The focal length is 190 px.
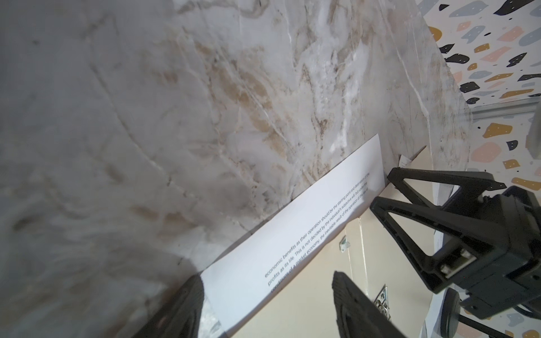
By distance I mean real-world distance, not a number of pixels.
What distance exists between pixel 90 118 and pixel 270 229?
0.330 feet

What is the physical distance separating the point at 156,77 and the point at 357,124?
0.165m

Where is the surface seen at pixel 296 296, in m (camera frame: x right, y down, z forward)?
(0.022, 0.081, 0.138)

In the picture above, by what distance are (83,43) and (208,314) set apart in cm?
12.2

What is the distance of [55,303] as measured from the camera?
0.067m

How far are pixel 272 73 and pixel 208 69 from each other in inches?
1.62

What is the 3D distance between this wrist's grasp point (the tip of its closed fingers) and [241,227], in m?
0.031

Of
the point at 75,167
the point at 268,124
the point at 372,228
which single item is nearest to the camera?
the point at 75,167

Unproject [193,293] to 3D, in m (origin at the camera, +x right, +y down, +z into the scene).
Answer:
(-0.033, 0.049, 0.085)

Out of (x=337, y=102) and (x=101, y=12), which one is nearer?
(x=101, y=12)

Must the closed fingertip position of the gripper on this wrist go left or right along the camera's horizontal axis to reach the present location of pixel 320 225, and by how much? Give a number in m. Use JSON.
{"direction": "right", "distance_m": 0.044}

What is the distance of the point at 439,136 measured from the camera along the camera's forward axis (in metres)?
0.349

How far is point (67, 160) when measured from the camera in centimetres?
6.7

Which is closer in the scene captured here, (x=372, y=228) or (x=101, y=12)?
(x=101, y=12)

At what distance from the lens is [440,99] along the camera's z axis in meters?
0.338

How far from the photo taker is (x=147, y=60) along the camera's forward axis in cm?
7.9

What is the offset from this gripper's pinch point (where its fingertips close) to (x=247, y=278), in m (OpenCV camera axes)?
(-0.011, 0.006, 0.020)

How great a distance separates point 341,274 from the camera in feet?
0.299

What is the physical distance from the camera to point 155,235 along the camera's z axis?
84 millimetres

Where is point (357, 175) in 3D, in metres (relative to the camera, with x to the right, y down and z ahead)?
(0.088, -0.001, 0.184)

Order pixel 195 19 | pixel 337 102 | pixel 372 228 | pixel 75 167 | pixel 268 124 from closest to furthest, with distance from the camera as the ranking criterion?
1. pixel 75 167
2. pixel 195 19
3. pixel 268 124
4. pixel 337 102
5. pixel 372 228

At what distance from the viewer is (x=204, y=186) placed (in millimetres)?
96

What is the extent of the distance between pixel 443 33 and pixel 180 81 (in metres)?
0.464

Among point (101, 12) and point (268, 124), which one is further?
point (268, 124)

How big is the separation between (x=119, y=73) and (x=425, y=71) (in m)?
0.379

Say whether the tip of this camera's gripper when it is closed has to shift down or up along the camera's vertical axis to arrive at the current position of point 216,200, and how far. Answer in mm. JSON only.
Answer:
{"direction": "up", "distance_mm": 39}

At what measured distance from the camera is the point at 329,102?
0.152m
